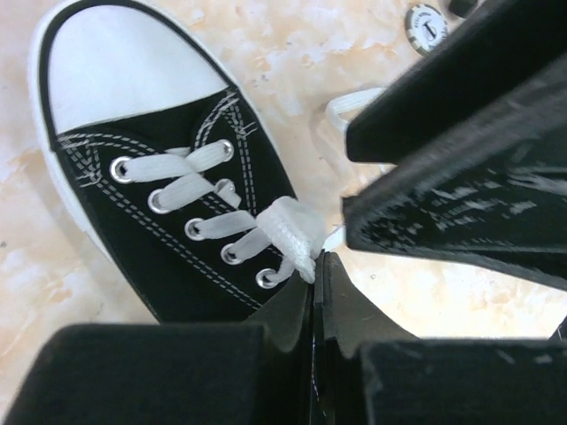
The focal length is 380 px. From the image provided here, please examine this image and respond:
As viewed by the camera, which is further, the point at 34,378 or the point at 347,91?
the point at 347,91

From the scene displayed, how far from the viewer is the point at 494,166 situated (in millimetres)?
65

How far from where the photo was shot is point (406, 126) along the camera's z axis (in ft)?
0.34

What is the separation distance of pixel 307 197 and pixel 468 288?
0.441 ft

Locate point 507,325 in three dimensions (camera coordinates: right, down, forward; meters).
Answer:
(0.164, 0.083, 0.264)

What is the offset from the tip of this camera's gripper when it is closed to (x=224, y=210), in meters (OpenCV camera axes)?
(-0.037, -0.020, 0.000)

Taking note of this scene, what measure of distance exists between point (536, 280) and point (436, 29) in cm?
24.5

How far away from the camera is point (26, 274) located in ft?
0.54

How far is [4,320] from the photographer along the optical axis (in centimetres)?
16.1

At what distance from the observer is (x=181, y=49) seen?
0.16 meters

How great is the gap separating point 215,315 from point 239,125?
0.08 metres

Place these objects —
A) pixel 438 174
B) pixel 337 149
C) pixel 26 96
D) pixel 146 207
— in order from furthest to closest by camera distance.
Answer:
pixel 337 149 → pixel 26 96 → pixel 146 207 → pixel 438 174

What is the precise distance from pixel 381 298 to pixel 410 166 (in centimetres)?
17.0

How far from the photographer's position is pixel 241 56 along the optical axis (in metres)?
0.21

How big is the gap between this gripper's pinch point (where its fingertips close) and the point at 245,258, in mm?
29

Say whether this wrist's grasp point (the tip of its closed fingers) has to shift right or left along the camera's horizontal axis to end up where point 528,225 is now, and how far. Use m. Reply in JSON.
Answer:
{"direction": "right", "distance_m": 0.035}

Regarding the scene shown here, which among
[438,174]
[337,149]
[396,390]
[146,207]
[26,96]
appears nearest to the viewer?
[396,390]

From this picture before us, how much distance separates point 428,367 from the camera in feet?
0.10

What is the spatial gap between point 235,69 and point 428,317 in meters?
0.19

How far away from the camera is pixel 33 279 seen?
0.544 ft

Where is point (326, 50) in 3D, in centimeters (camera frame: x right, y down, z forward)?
(2.7, -9.9, 23.2)

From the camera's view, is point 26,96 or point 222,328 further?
point 26,96

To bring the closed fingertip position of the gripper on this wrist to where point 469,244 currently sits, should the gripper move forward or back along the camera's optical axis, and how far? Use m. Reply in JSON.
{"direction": "back", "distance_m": 0.070}

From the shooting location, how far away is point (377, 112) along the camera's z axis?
102 mm

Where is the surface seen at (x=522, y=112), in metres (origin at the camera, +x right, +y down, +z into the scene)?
(0.038, -0.016, 0.058)

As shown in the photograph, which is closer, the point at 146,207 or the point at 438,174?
the point at 438,174

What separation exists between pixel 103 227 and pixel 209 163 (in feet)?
0.15
